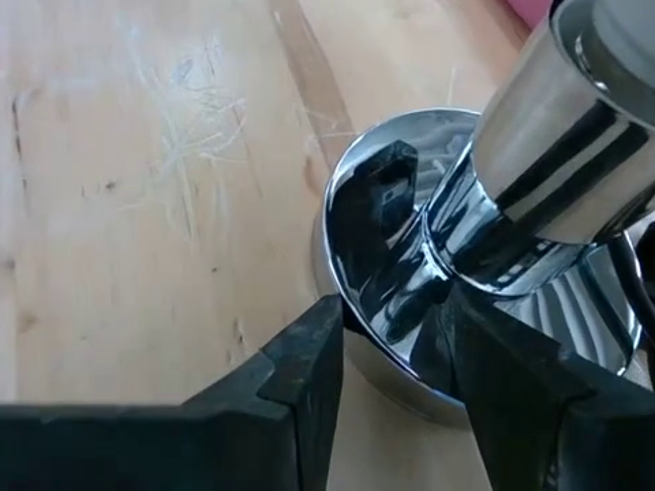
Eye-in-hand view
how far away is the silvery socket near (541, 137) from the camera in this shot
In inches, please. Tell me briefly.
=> In this image, the depth of the silvery socket near (541, 137) is roughly 3.3in.
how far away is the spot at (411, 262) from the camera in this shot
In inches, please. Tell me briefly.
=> In this image, the depth of the spot at (411, 262) is roughly 4.6in.
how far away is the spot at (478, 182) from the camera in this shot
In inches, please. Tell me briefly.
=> In this image, the depth of the spot at (478, 182) is roughly 4.0in.
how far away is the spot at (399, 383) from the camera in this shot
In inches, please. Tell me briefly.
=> In this image, the depth of the spot at (399, 383) is roughly 4.2in.
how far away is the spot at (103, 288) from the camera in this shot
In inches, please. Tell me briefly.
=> In this image, the depth of the spot at (103, 288) is roughly 4.4in.
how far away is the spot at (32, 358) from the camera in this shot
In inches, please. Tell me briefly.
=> In this image, the depth of the spot at (32, 358) is roughly 4.0in.
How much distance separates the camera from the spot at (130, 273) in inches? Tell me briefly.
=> The distance from the camera to the spot at (130, 273) is 4.5in.
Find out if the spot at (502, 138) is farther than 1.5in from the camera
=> Yes
